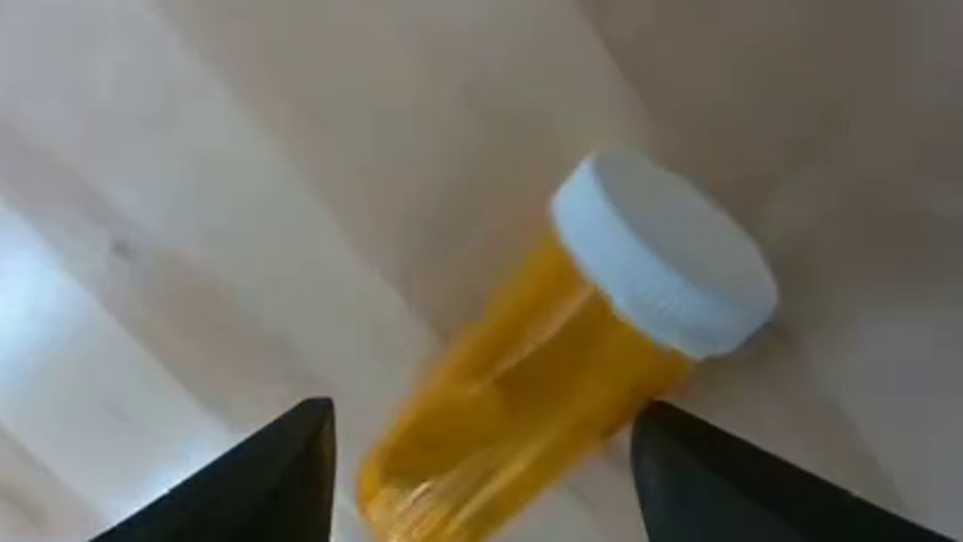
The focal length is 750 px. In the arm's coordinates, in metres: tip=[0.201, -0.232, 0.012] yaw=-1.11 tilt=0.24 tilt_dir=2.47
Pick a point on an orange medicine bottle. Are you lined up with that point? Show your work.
Orange medicine bottle: pixel (540, 399)
Going straight down, the gripper lands at: (488, 431)
Gap right in the picture ≈ 0.007 m
Gap up in the picture ≈ 0.007 m
Picture right, in the arm's axes = (cos(yaw), sin(yaw)) = (cos(-1.11), sin(-1.11)) = (0.445, -0.896)
Picture up, in the arm's axes = (-sin(yaw), cos(yaw)) = (0.896, 0.445)
Move = gap right × picture right + gap up × picture up = 0.007 × (0.445, -0.896) + 0.007 × (0.896, 0.445) = (0.009, -0.003) m
Target = tip + move = (0.201, -0.232) + (0.009, -0.003) = (0.210, -0.235) m
Distance to move = √(0.009² + (-0.003)²) = 0.009 m
Lined up (within 0.02 m)? 0.009 < 0.02, so yes
